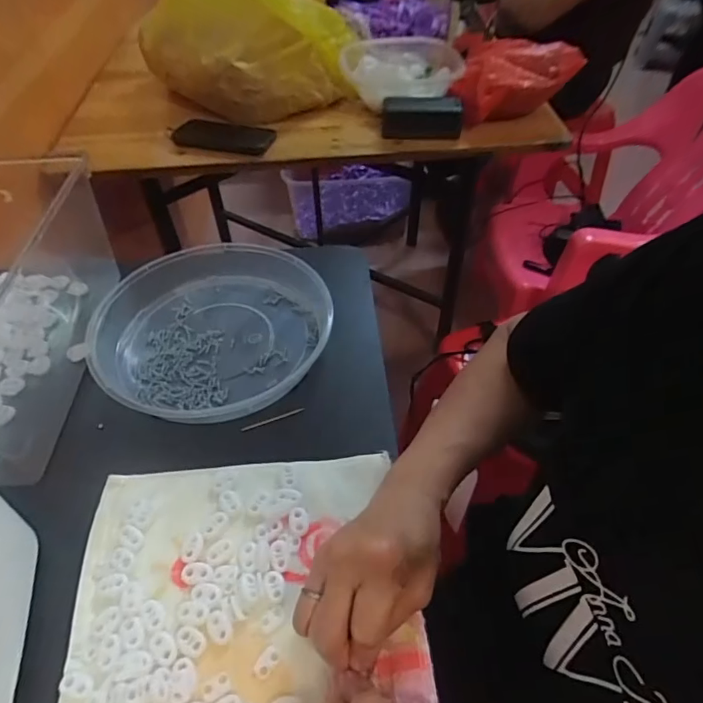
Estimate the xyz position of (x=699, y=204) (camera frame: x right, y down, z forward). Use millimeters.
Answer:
(847, -358, 1218)

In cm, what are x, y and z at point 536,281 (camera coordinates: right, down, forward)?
(46.0, -17.5, 124.3)

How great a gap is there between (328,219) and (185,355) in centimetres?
151.9

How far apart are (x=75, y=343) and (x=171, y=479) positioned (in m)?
0.211

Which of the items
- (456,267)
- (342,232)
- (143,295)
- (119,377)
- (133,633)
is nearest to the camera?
(133,633)

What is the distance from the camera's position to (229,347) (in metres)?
0.521

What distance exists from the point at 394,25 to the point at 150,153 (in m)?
0.683

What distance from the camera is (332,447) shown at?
2.115ft

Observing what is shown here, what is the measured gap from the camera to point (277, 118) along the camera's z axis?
90.3cm

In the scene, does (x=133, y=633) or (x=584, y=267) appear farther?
(x=584, y=267)

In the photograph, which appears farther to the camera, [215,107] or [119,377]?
[215,107]

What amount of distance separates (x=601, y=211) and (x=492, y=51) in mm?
723

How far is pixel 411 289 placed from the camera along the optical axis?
148.8 cm

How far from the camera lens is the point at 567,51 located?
835 millimetres

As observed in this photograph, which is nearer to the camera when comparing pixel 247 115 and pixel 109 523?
pixel 109 523

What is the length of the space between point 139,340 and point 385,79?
2.067 feet

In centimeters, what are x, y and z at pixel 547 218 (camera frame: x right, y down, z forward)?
(56.5, -38.3, 143.9)

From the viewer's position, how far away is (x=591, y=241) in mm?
1082

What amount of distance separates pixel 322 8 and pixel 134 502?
91.1cm

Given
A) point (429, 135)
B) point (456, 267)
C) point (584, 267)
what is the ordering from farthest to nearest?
point (456, 267)
point (584, 267)
point (429, 135)

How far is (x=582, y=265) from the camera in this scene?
109.0cm

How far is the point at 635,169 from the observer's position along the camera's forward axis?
1.356m

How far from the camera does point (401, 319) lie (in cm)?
167.2
